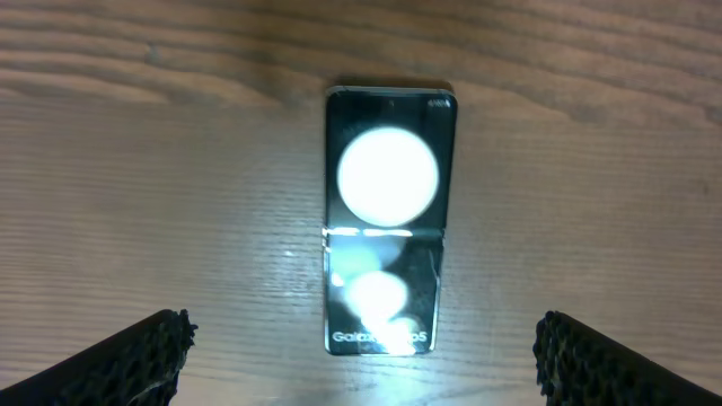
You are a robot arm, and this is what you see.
Q: How should I move — left/right, up/down — so the gripper aims at the phone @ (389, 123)?
A: Right by 14 millimetres / up by 25 millimetres.
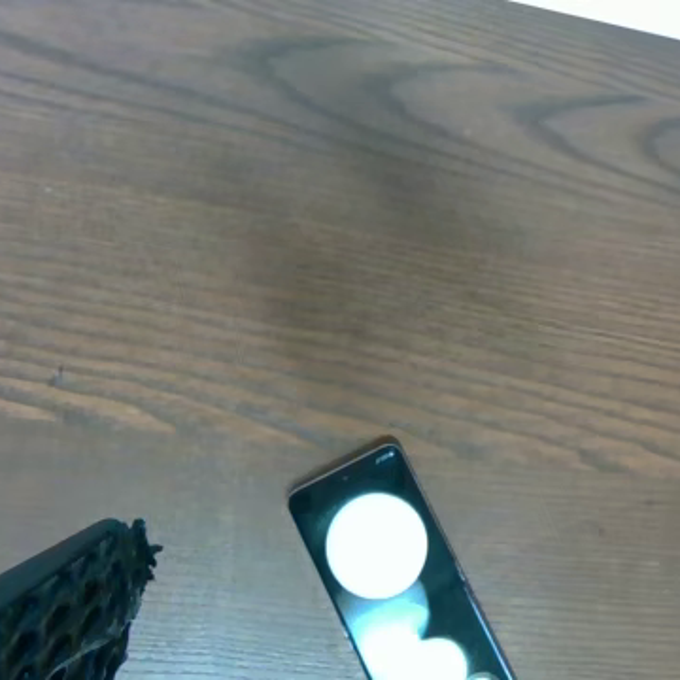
Q: How should I move — left/right, up/down — so the gripper aims at the phone?
A: Left by 8 millimetres / down by 205 millimetres.
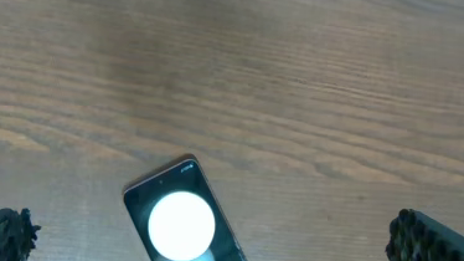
Q: How should I move — left/right, up/down — so the gripper aims at the phone?
A: Left by 10 millimetres / down by 202 millimetres.
